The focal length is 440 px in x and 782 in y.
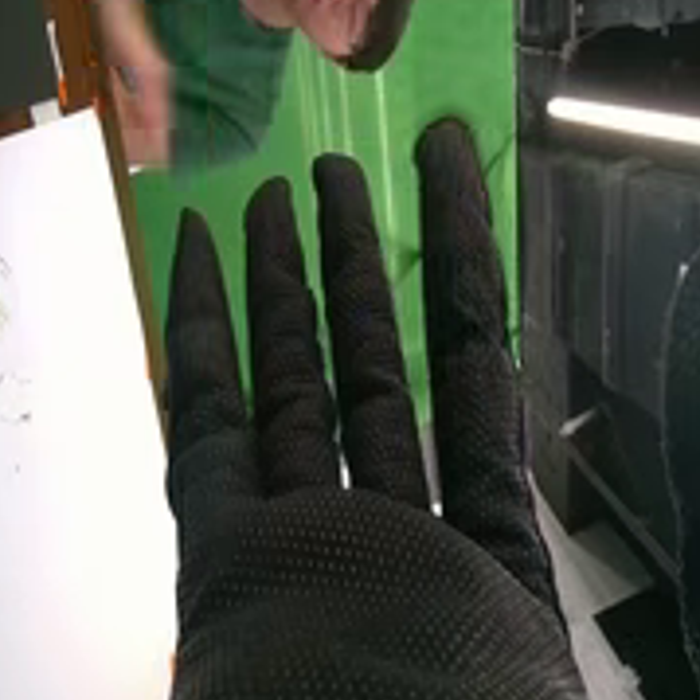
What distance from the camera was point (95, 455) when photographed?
30.5 cm

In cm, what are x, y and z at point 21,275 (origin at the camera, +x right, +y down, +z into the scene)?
(-18.5, -2.3, 24.0)

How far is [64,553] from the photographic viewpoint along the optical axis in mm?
252

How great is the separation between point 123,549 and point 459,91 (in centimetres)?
110.1

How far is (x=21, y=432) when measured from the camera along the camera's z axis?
0.23m

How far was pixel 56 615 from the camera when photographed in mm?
238

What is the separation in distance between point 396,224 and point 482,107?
0.991 ft

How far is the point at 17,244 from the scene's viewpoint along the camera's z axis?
239 millimetres

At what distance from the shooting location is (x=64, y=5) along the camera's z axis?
0.34 meters

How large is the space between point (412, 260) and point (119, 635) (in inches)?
40.60

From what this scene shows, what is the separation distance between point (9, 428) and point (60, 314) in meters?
0.07

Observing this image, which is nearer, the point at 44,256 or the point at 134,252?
the point at 44,256

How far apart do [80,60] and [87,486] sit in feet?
0.69

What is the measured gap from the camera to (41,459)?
0.24 metres

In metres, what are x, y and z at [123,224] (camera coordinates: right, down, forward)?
(-0.221, -0.068, 0.419)

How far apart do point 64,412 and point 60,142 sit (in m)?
0.12

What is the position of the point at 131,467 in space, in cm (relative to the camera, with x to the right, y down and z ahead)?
(-18.2, 5.5, 36.2)

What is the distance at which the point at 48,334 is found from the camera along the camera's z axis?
26.1 centimetres

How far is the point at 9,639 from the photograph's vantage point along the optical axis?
20.0cm
